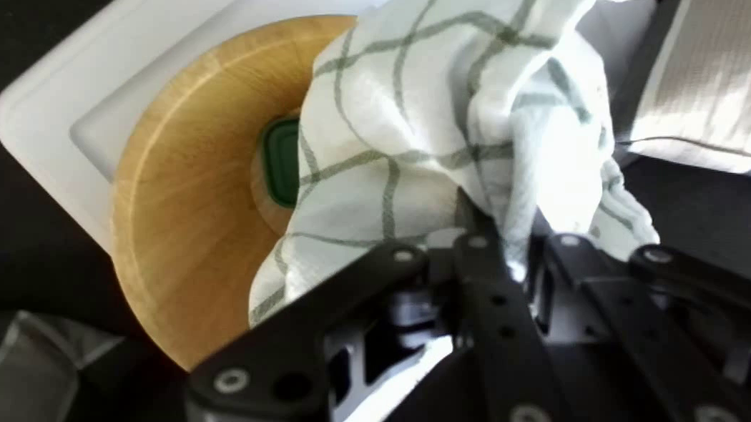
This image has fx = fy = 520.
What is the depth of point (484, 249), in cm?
12.5
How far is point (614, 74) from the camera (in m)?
0.517
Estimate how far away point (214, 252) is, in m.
0.446
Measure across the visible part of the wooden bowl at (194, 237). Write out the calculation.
Physical size ≈ 23.3 cm
Opposite edges: (153, 339), (258, 27)
Size in pixels = √((258 − 153)² + (339 − 27)²) = 329 px
